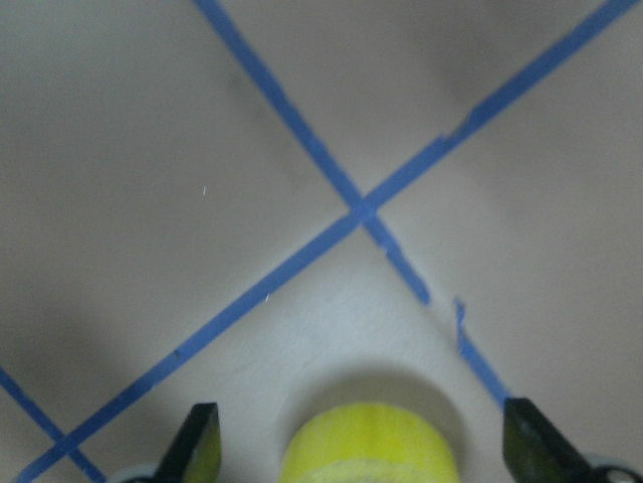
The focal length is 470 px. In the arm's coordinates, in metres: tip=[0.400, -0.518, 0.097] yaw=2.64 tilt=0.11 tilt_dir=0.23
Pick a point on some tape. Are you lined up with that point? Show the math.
Tape: pixel (368, 443)
Where the gripper would land: (360, 314)
Offset right in the image ≈ 0.003 m
Offset up in the image ≈ -0.060 m
Image right, in the arm's axes = (cos(yaw), sin(yaw)) = (cos(2.64), sin(2.64)) = (-0.877, 0.481)
Image up, in the arm's axes = (-sin(yaw), cos(yaw)) = (-0.481, -0.877)
Move = offset right × image right + offset up × image up = 0.003 × (-0.877, 0.481) + (-0.060) × (-0.481, -0.877) = (0.026, 0.054) m
Goal = tip + move = (0.400, -0.518) + (0.026, 0.054) = (0.426, -0.464) m
Distance to move = √(0.026² + 0.054²) = 0.060 m
Lined up (within 0.02 m)? 0.060 ≥ 0.02, so no
